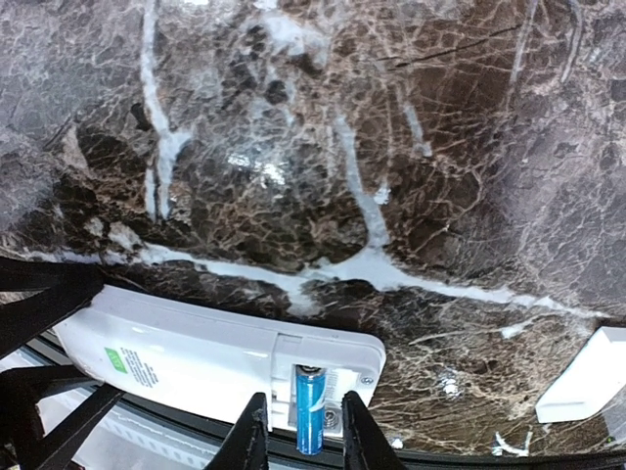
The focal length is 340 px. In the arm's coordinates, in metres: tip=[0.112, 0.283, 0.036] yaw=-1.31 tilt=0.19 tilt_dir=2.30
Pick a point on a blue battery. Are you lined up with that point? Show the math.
Blue battery: at (309, 377)
Where the gripper would land: (310, 379)
Gap right in the picture ≈ 0.000 m
Gap up in the picture ≈ 0.001 m
Picture right, in the arm's axes = (cos(yaw), sin(yaw)) = (cos(-1.31), sin(-1.31)) = (0.258, -0.966)
Picture up, in the arm's axes = (-sin(yaw), cos(yaw)) = (0.966, 0.258)
Move = gap right × picture right + gap up × picture up = 0.000 × (0.258, -0.966) + 0.001 × (0.966, 0.258) = (0.001, 0.000) m
Goal = tip + move = (0.112, 0.283) + (0.001, 0.000) = (0.113, 0.283) m
Distance to move = √(0.001² + 0.000²) = 0.001 m
Lined up (within 0.02 m)? 0.001 < 0.02, so yes
